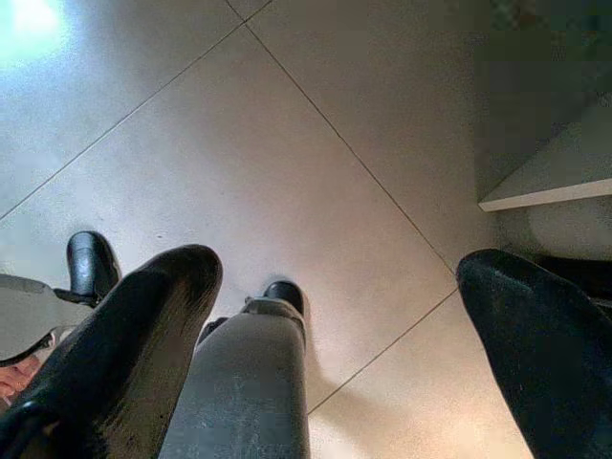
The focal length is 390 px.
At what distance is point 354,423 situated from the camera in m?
0.627

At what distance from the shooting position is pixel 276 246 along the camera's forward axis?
0.624m

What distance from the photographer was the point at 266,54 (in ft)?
2.041

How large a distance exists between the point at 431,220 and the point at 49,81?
26.07 inches

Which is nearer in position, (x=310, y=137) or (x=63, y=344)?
(x=63, y=344)

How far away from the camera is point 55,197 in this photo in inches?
24.40

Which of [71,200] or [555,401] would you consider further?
[71,200]

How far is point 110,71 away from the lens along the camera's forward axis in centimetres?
62.1

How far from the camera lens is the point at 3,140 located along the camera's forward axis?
623 mm

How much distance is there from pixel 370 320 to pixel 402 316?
5.2 cm

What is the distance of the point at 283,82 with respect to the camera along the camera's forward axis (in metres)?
0.622

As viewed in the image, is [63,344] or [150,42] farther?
[150,42]

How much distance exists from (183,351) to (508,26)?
2.476ft

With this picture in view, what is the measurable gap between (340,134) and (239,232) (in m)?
0.228

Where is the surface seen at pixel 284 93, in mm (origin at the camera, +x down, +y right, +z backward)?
(-212, -34, -623)

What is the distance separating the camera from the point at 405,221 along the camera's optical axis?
2.063ft

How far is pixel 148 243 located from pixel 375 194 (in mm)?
374

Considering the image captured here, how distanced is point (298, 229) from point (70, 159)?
38.6 centimetres

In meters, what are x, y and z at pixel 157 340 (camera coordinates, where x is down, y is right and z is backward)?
(0.019, -0.025, -0.064)

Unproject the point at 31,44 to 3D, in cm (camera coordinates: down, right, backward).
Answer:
(-29.2, -44.6, -62.4)

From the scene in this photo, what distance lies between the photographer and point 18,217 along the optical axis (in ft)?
2.032
